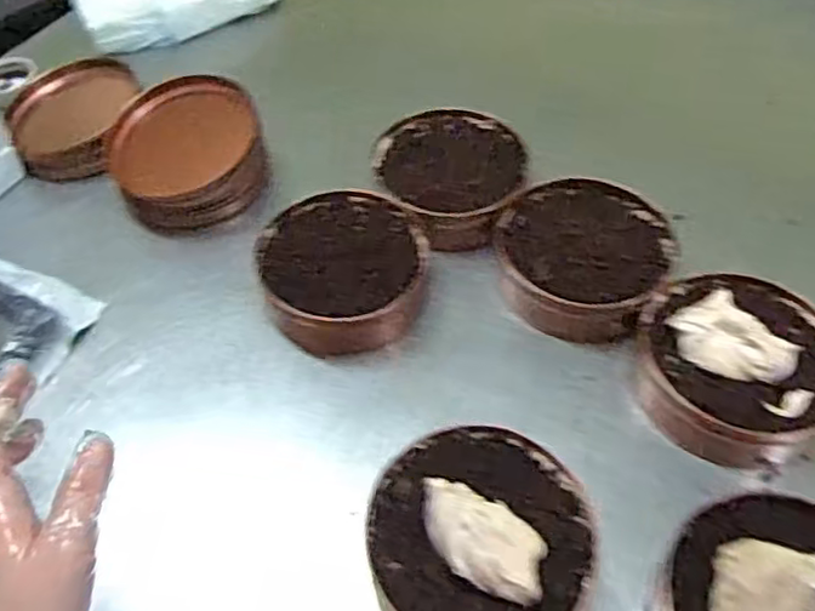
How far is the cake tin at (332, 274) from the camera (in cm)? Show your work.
Edges: (254, 263), (430, 263)
Physical span ≈ 15.8 cm
Span in the image = 430 − 254 = 176 px
Focal length ≈ 770 px
Depth = focal length × physical span ÷ span in the image = 770 × 15.8 ÷ 176 = 69.1 cm
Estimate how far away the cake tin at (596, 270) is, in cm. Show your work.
Edges: (493, 249), (677, 249)
Physical span ≈ 16.5 cm
Span in the image = 677 − 493 = 184 px
Depth = focal length × physical span ÷ span in the image = 770 × 16.5 ÷ 184 = 69.0 cm
